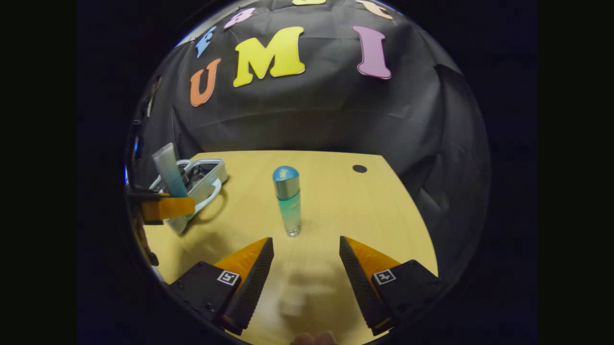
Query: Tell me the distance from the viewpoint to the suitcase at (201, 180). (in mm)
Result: Approx. 346mm
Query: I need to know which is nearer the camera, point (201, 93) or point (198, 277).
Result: Point (198, 277)
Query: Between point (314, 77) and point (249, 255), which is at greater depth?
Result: Point (314, 77)
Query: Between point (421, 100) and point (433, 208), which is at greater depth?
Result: Point (433, 208)
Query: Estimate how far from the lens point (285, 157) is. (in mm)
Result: Approx. 604mm
